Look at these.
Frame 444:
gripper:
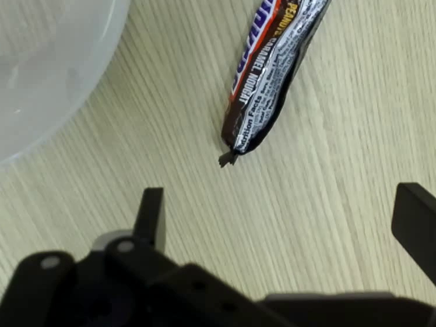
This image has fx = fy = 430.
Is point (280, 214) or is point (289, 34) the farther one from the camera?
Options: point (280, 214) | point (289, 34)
point (280, 214)
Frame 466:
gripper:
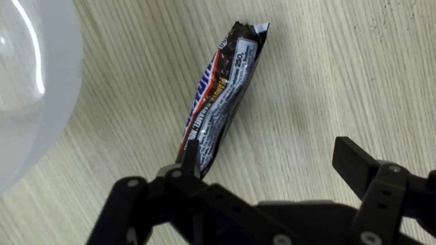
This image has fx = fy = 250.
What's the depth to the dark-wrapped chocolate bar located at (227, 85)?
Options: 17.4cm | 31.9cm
17.4cm
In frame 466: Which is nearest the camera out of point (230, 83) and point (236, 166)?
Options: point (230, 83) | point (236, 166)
point (230, 83)
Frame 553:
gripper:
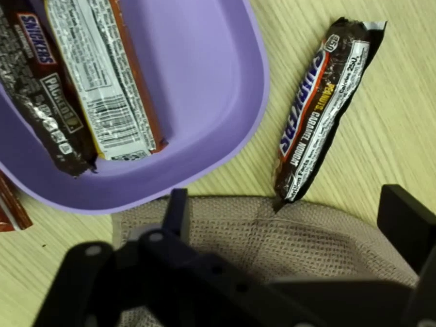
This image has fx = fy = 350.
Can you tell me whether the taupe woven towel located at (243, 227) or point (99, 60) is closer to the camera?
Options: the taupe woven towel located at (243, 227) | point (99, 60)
point (99, 60)
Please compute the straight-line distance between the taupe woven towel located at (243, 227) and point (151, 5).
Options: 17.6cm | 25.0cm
17.6cm
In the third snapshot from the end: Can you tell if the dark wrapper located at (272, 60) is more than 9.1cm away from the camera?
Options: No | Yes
Yes
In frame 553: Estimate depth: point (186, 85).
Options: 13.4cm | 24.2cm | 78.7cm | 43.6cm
24.2cm
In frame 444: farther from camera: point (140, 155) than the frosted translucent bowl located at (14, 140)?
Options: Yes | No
Yes
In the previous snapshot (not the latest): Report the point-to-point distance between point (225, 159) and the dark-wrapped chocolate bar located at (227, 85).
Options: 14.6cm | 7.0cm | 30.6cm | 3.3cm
7.0cm
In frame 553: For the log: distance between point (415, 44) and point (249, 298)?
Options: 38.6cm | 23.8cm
23.8cm
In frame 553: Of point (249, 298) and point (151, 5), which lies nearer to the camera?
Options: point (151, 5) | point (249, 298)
point (249, 298)
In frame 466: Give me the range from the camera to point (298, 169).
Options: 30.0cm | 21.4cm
21.4cm
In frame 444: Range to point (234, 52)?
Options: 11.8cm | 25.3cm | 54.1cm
25.3cm
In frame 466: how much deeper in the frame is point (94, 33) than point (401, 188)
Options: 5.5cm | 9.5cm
9.5cm
